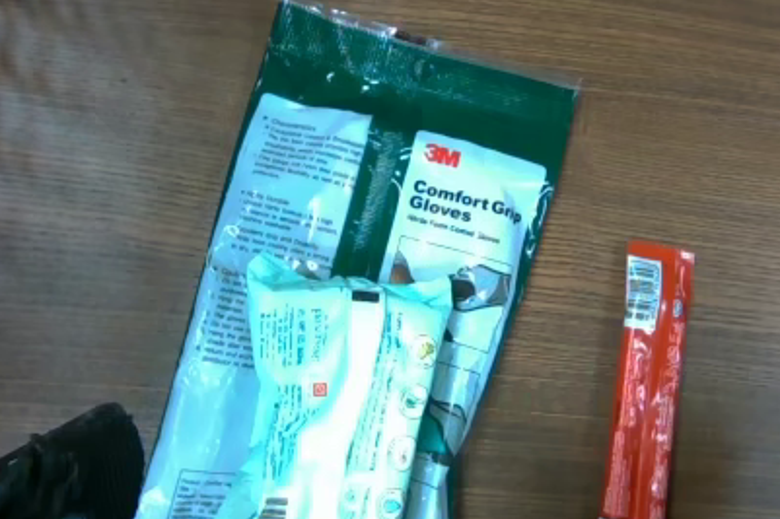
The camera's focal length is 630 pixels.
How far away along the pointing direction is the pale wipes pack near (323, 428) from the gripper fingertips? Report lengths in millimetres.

105 mm

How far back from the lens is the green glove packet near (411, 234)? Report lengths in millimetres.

269 mm

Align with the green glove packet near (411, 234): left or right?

left

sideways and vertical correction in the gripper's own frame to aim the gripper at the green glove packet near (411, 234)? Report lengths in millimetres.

25 mm to the left, then 53 mm down

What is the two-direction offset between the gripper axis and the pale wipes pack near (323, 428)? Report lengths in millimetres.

54 mm to the left, then 102 mm down

